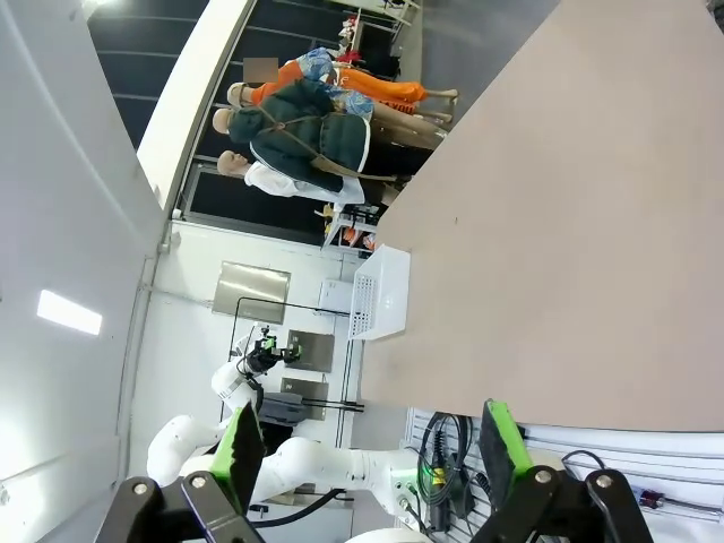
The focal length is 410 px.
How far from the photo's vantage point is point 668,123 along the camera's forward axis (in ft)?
1.002

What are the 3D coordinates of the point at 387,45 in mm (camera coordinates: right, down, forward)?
(341, -3370, 5099)

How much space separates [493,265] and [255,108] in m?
1.941

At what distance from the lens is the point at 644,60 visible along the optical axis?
33.0 centimetres

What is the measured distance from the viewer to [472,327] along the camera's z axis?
25.71 inches

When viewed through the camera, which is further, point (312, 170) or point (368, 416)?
point (368, 416)

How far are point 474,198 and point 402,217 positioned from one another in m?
0.422

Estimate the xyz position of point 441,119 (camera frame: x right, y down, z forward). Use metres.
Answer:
(0.624, -1.318, 3.043)

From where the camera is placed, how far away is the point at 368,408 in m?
3.810

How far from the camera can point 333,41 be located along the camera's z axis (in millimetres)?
4852

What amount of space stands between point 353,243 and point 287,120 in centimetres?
167.2

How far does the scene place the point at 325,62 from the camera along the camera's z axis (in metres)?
2.236

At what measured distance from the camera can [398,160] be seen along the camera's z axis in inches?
90.79

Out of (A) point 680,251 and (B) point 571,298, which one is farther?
(B) point 571,298

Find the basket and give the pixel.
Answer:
[379, 292]

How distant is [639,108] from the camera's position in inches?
13.54

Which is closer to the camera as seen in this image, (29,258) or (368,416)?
(29,258)

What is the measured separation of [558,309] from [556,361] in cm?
6.3
